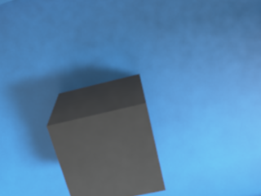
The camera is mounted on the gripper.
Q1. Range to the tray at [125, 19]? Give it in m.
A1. It's about 0.233 meters away.

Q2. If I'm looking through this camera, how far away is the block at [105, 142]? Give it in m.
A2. Close to 0.201 meters.

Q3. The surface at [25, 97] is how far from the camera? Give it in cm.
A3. Close to 24.5 centimeters.

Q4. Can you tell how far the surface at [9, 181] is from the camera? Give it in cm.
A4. Somewhere near 26.4 centimeters.

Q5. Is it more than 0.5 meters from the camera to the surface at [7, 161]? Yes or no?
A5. no

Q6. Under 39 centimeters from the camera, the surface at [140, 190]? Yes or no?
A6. yes

